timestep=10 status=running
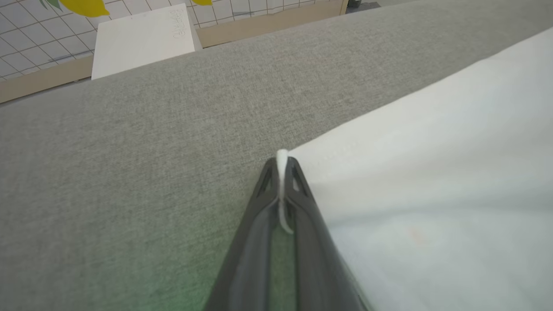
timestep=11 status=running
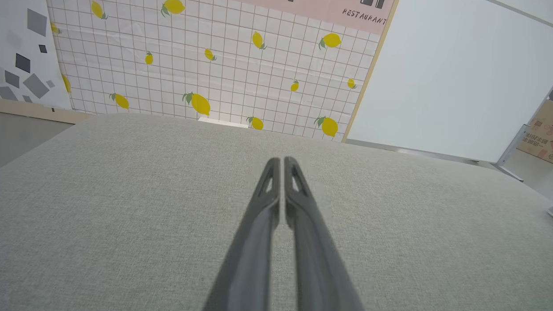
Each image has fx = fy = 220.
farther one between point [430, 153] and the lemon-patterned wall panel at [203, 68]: point [430, 153]
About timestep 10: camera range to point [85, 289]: 7.5 cm
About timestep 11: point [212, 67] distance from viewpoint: 84.1 cm
